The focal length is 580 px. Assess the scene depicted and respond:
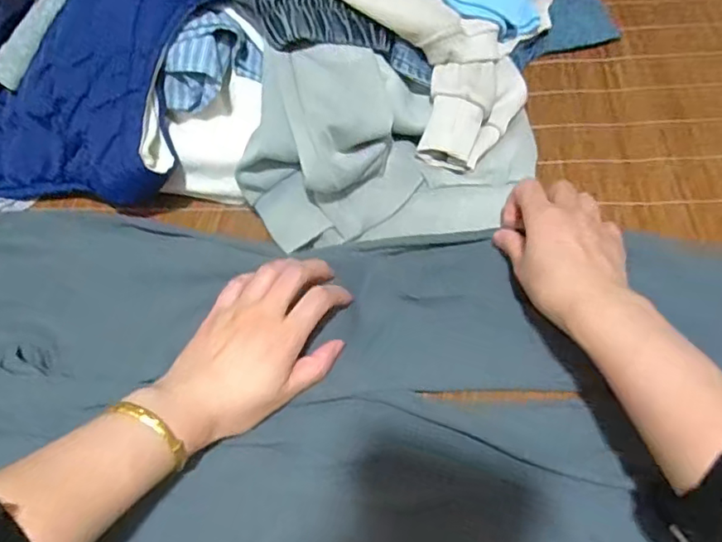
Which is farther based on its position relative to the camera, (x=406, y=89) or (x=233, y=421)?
(x=406, y=89)

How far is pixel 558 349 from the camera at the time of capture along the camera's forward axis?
0.397 metres

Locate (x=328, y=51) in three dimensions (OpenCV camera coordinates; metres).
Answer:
(-0.026, -0.178, 0.467)

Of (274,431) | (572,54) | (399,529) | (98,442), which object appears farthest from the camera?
(572,54)

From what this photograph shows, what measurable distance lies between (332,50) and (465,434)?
31.5cm

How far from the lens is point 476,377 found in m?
0.399

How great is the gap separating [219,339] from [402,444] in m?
0.139

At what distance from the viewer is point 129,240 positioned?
48.1cm

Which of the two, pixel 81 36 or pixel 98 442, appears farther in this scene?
pixel 81 36

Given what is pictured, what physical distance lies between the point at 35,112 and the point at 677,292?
0.539m

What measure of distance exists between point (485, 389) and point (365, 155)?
20.0cm

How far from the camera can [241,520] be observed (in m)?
0.355

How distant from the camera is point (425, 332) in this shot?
1.361 ft

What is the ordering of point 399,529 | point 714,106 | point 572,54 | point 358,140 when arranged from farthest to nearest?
point 572,54 > point 714,106 > point 358,140 > point 399,529

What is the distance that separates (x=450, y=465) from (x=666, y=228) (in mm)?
264

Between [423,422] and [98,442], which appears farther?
[423,422]

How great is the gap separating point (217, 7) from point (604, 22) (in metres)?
0.393

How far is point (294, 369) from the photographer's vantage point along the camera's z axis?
39.4cm

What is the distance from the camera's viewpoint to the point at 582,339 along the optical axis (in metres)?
0.332

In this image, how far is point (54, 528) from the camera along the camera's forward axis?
0.270 metres

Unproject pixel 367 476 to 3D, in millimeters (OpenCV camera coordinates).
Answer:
(4, 130, 364)

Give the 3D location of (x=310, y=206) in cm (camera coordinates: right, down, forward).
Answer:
(-4.1, -5.2, 46.3)

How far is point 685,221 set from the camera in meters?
0.462
